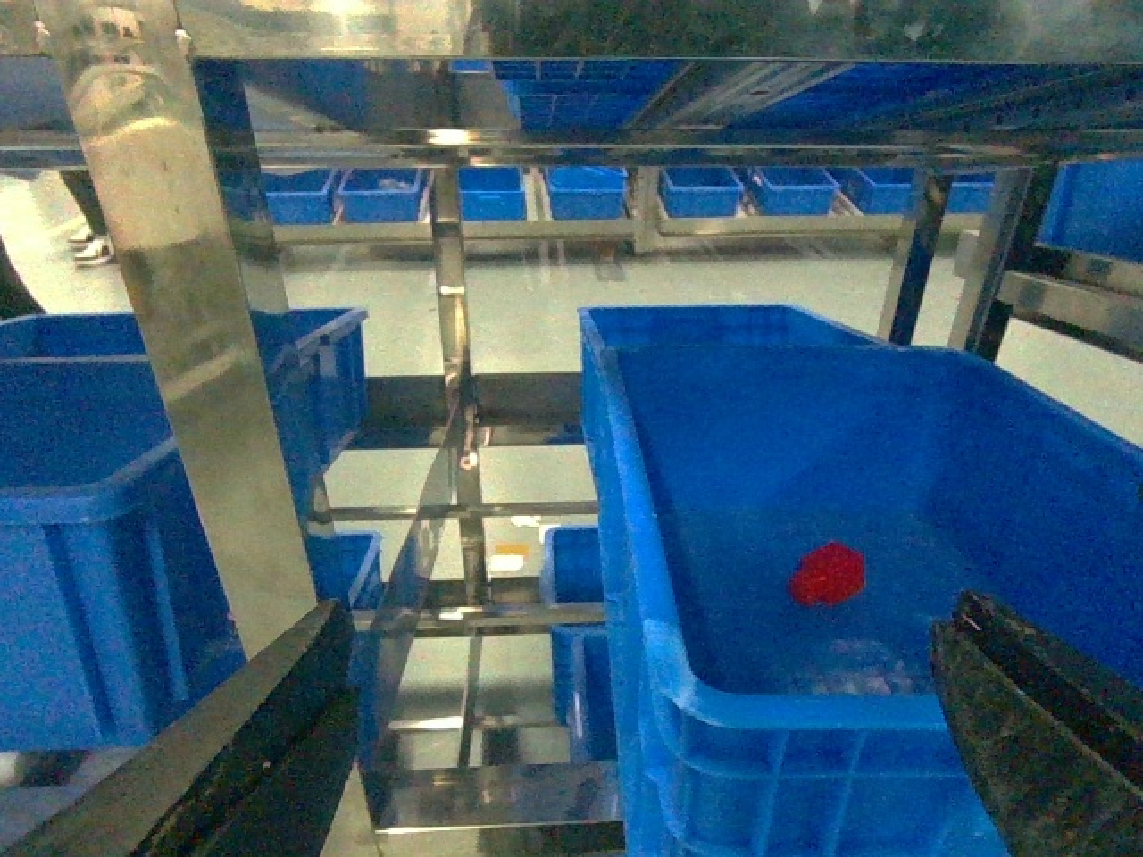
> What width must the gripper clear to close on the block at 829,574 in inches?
2.2
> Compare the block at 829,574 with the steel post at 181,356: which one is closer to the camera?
steel post
